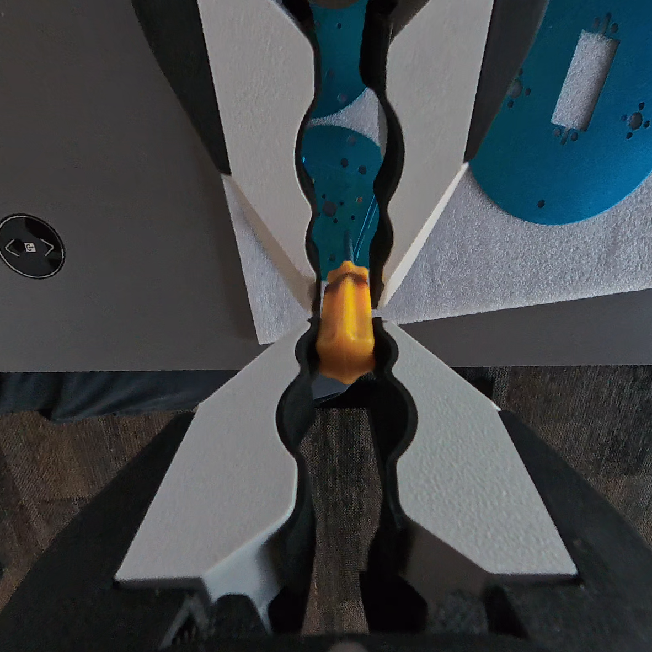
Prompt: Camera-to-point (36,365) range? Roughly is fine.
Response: 11 inches

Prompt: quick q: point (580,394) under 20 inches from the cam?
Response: no

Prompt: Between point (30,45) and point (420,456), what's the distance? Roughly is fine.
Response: 10 inches

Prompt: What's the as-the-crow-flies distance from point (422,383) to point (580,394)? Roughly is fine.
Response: 47 inches

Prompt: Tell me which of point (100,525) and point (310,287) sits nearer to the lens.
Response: point (100,525)

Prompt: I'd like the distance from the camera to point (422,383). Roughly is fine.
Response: 4 inches

